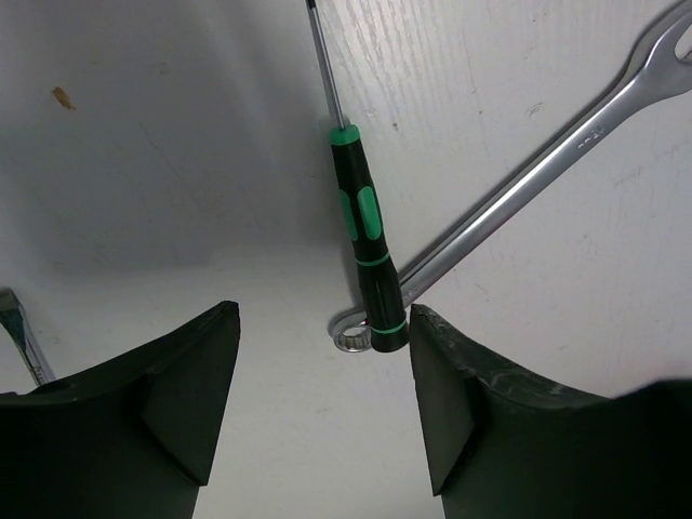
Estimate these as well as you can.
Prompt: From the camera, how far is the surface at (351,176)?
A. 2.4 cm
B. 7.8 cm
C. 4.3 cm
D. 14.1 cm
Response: D. 14.1 cm

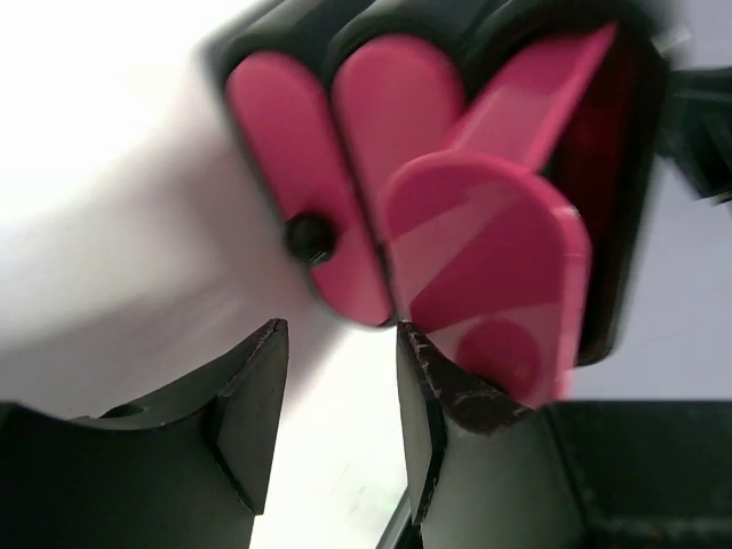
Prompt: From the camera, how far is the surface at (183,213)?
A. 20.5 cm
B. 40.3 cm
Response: A. 20.5 cm

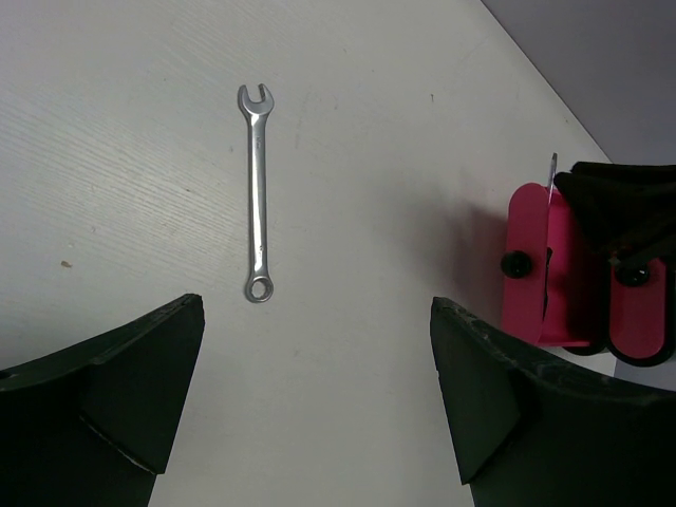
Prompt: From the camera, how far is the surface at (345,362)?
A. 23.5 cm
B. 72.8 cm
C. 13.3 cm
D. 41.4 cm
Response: D. 41.4 cm

